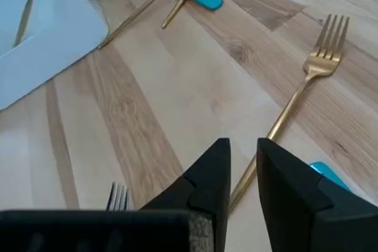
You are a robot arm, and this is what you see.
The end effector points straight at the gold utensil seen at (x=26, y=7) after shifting 273 mm to the left and 29 mm up.
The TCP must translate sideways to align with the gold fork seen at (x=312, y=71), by 64 mm to the right.
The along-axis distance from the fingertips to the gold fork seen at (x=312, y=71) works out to 128 mm.
